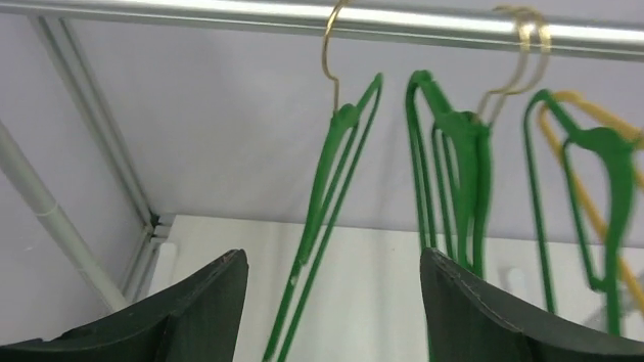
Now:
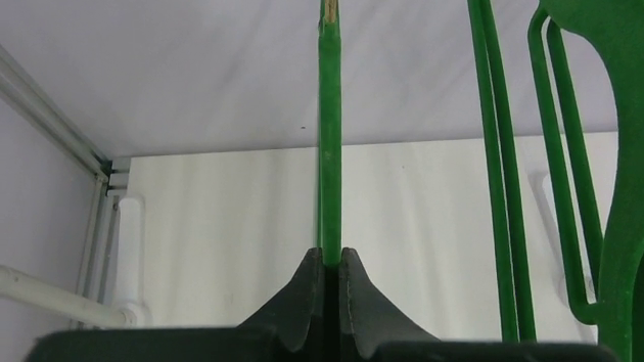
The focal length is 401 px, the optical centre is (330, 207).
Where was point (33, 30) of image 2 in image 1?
[139, 113]
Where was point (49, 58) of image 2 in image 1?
[142, 132]
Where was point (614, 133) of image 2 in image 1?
[574, 244]
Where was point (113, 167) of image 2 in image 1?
[160, 220]
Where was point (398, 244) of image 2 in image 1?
[380, 311]
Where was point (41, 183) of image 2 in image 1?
[107, 221]
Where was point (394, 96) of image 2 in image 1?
[387, 191]
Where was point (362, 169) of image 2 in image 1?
[358, 247]
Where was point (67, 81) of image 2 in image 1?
[149, 149]
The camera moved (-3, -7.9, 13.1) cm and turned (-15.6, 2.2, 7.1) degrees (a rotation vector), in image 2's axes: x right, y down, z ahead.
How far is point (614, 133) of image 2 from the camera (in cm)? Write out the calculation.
Match in image 1: (574, 244)
Lens distortion: small
Corrected for the turn = (574, 244) rotated by (15.6, -2.2, -7.1) degrees = (554, 105)
Parallax in x = 554 - 614 = -60 px
Pixels from centre = 554 - 330 = 224 px
Depth = (focal length × move right - pixels from centre × move ahead) / parallax = (401 × (-3) - 224 × 13.1) / (-60) = (-1203 - 2934.4) / (-60) = -4137.4 / (-60) = 69.0 cm
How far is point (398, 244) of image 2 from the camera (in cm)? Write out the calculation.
Match in image 1: (380, 311)
Lens distortion: small
Corrected for the turn = (380, 311) rotated by (15.6, -2.2, -7.1) degrees = (368, 194)
Parallax in y = 194 - 244 = -50 px
Pixels from centre = 194 - 207 = -13 px
Depth = (focal length × move down - pixels from centre × move ahead) / parallax = (401 × (-7.9) - (-13) × 13.1) / (-50) = (-3167.9 - (-170.3)) / (-50) = -2997.6 / (-50) = 60.0 cm
